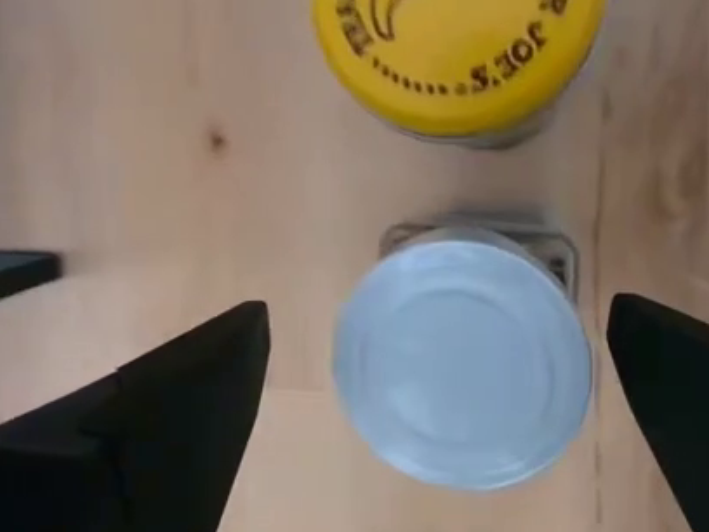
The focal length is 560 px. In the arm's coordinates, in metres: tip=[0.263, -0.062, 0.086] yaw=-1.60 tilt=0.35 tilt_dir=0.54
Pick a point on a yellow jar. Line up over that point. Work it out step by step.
Yellow jar: pixel (459, 18)
Where the gripper would land: (442, 329)
Error right in the image ≈ 0.004 m
Error up in the image ≈ 0.053 m
Image right, in the arm's axes = (cos(yaw), sin(yaw)) = (cos(-1.60), sin(-1.60)) = (-0.029, -1.000)
Image up, in the arm's axes = (-sin(yaw), cos(yaw)) = (1.000, -0.029)
Move = error right · image right + error up · image up = 0.004 · (-0.029, -1.000) + 0.053 · (1.000, -0.029) = (0.053, -0.006) m
Goal = tip + move = (0.263, -0.062) + (0.053, -0.006) = (0.316, -0.068) m
Distance to move = √(0.053² + (-0.006)²) = 0.053 m
Lined up before the move (within 0.02 m)? 0.053 ≥ 0.02, so no
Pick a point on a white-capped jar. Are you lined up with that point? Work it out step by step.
White-capped jar: pixel (464, 355)
Where the gripper would land: (442, 329)
Error right in the image ≈ 0.005 m
Error up in the image ≈ -0.001 m
Image right, in the arm's axes = (cos(yaw), sin(yaw)) = (cos(-1.60), sin(-1.60)) = (-0.029, -1.000)
Image up, in the arm's axes = (-sin(yaw), cos(yaw)) = (1.000, -0.029)
Move = error right · image right + error up · image up = 0.005 · (-0.029, -1.000) + (-0.001) · (1.000, -0.029) = (-0.001, -0.005) m
Goal = tip + move = (0.263, -0.062) + (-0.001, -0.005) = (0.262, -0.067) m
Distance to move = √((-0.001)² + (-0.005)²) = 0.005 m
Lined up (within 0.02 m)? 0.005 < 0.02, so yes
